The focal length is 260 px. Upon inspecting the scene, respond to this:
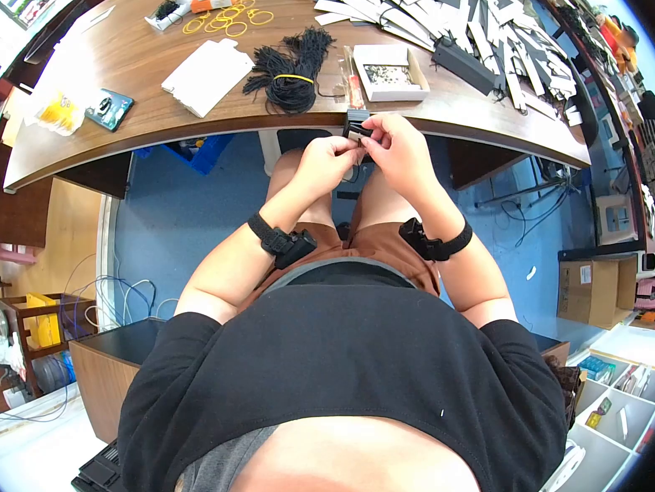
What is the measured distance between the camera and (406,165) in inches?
11.14

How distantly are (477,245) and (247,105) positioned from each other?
39.2cm

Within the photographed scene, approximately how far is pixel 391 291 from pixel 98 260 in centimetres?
143.8

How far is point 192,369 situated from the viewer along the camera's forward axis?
0.174 m

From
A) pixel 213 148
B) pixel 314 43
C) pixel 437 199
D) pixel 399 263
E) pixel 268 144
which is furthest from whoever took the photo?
pixel 213 148

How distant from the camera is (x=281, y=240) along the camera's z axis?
345 mm

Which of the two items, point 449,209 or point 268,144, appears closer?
point 449,209

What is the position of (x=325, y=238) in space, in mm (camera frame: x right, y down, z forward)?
(-4, -16, 524)

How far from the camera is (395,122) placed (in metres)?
0.288

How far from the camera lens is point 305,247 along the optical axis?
38.6cm

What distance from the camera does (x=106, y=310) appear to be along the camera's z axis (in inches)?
37.20

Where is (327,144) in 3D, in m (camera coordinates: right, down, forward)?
(0.001, -0.137, 0.332)

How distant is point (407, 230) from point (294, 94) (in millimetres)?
259

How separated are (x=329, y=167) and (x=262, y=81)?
0.601 feet

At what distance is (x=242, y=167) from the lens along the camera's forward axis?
1055 mm

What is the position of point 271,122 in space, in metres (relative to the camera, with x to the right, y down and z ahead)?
(-0.082, -0.186, 0.350)

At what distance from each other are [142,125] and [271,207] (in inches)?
11.59

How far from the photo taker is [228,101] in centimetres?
33.7

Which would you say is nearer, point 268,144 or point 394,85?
point 394,85

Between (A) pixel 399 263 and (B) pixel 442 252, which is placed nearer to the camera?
(B) pixel 442 252

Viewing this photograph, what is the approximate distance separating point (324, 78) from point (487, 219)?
1148 millimetres

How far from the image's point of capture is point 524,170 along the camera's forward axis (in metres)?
1.183

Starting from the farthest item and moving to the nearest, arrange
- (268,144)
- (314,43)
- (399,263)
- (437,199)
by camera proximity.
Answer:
(268,144) → (399,263) → (314,43) → (437,199)
